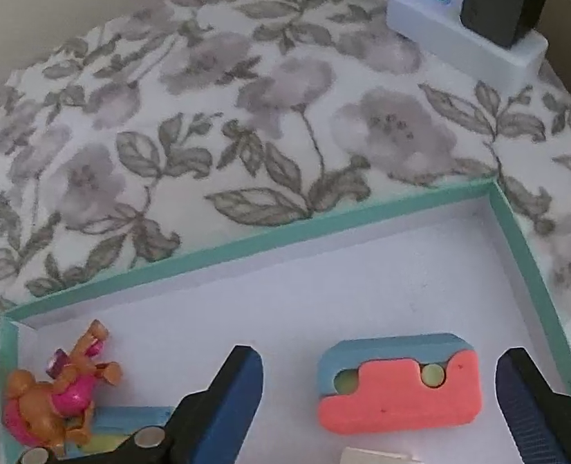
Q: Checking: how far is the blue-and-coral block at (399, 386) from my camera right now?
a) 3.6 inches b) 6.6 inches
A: b) 6.6 inches
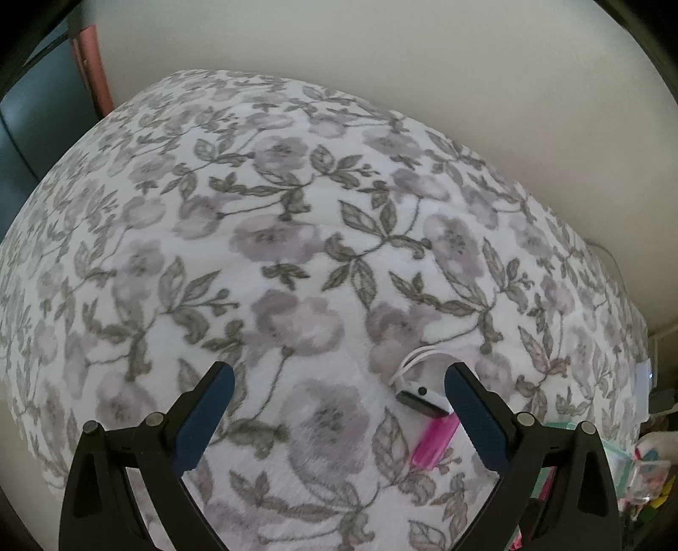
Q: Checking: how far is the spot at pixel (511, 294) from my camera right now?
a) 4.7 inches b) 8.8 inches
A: b) 8.8 inches
